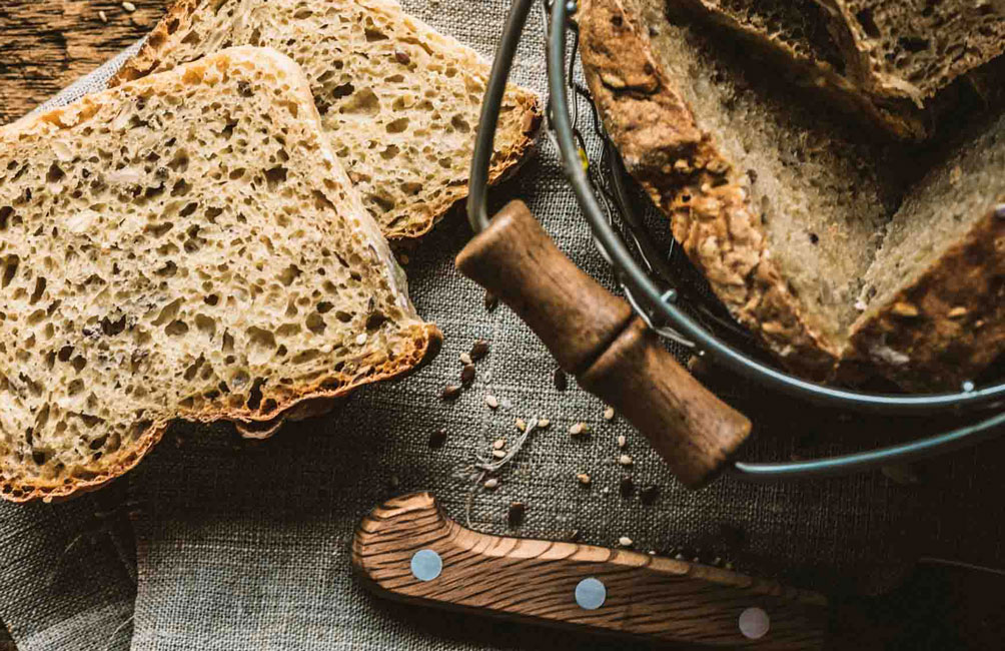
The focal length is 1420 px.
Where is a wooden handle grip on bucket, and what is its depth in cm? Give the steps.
Pixel: (603, 345)
Edge pixels: (482, 231), (724, 461)
Apparent span = sqrt((724 - 482)^2 + (461 - 231)^2) = 334 px
True span ≈ 9.0 cm
Distance from the camera = focal length * true span / apparent span = 1420 * 9.0 / 334 = 38.3 cm
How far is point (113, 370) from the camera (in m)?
0.472
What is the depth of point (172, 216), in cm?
47.0
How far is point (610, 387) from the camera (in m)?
0.385
